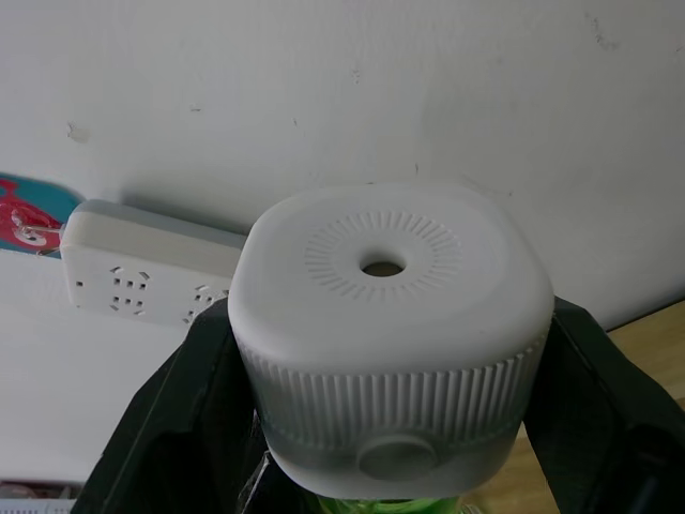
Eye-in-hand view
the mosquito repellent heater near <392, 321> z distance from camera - 6.4 centimeters
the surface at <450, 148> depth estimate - 19.3 centimeters
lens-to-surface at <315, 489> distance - 7.8 centimeters
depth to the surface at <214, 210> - 22.2 centimeters
